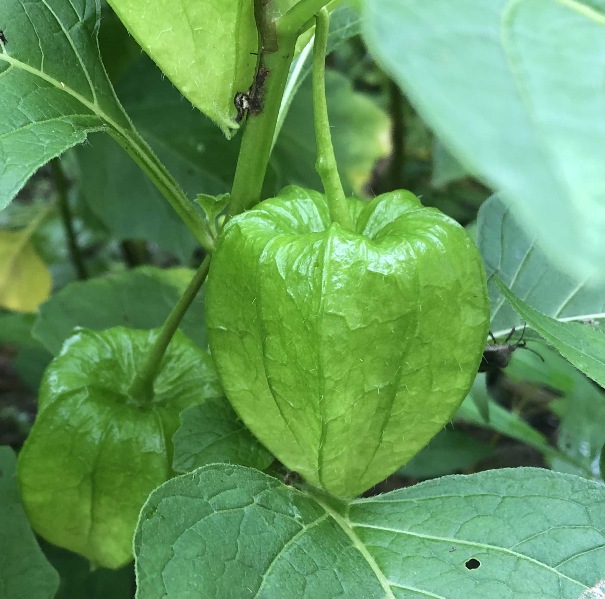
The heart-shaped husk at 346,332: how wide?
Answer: 1.7 in
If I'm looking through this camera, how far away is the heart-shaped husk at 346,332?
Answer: 5.4 in
